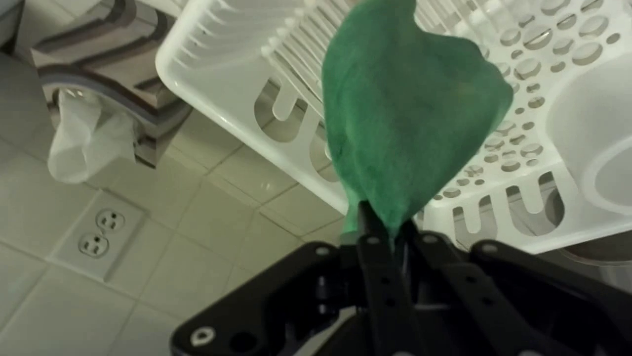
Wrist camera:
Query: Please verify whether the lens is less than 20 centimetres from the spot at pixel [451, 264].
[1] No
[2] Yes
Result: 2
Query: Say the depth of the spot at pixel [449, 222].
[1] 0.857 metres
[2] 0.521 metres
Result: 2
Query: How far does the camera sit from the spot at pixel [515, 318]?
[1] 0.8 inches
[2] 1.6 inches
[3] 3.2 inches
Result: 3
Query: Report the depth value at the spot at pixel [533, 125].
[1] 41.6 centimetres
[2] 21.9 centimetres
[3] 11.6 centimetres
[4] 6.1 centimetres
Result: 1
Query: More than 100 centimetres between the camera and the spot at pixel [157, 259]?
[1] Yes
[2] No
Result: 2
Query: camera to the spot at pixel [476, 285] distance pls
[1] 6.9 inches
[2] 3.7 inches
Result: 2
